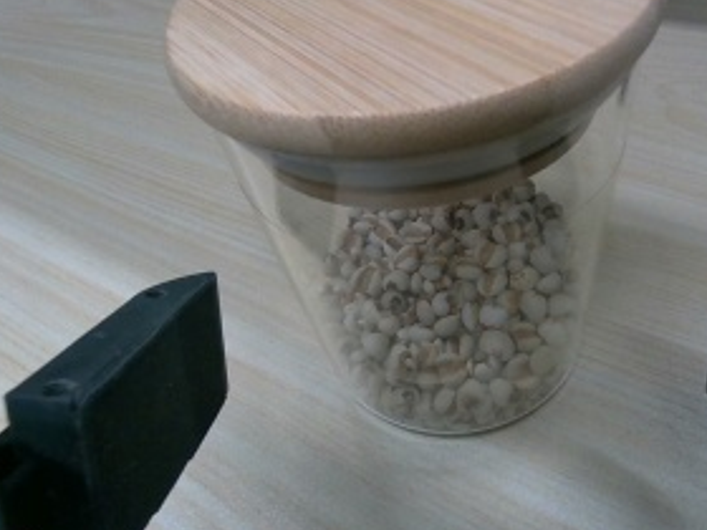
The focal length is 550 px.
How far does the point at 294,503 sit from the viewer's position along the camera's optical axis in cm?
11.8

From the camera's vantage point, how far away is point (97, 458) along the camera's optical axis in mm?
63

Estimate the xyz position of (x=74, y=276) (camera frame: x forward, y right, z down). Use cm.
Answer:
(17.7, -8.4, 0.3)

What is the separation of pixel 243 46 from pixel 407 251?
0.108 feet

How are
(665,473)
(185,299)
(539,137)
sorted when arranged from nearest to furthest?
(539,137)
(185,299)
(665,473)

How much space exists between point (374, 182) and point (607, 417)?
84 mm

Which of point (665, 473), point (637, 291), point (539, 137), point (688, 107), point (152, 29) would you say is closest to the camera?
point (539, 137)

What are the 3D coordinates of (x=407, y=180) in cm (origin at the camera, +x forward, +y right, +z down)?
(6.2, 0.6, -1.0)

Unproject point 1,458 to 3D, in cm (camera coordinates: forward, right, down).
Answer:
(6.2, -3.7, 2.0)

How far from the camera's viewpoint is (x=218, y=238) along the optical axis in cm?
17.6

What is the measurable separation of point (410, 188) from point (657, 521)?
0.085 meters

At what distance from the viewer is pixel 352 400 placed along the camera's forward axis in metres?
0.130

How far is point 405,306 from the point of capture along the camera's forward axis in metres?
0.086

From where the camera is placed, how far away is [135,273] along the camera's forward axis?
0.566 feet

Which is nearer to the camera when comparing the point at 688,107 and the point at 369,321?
the point at 369,321

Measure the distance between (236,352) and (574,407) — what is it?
8.5 cm

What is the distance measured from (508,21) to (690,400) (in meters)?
0.095

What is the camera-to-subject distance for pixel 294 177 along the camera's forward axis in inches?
2.65

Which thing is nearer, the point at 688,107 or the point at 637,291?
the point at 637,291

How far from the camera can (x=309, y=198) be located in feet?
0.229

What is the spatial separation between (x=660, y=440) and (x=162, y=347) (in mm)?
98

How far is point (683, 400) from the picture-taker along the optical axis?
0.367 feet

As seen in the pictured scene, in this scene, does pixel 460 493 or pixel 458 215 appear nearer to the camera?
pixel 458 215
